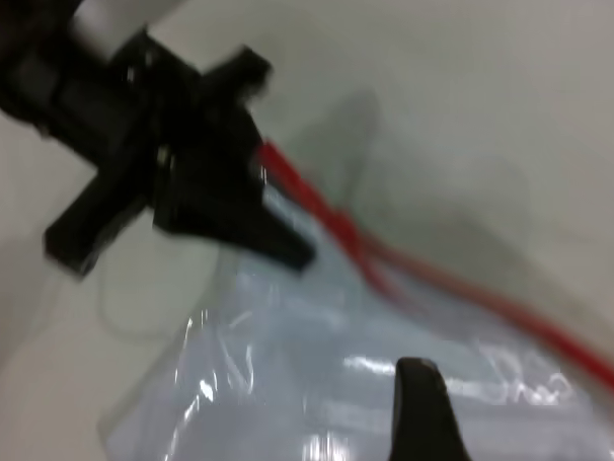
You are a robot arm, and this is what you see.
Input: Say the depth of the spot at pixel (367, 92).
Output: 0.380 meters.
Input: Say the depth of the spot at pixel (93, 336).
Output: 0.397 meters.
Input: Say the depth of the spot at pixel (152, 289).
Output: 0.388 meters.
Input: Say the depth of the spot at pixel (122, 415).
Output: 0.357 meters.
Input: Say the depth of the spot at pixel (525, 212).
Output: 0.299 meters.
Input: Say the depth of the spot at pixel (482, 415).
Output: 0.269 meters.
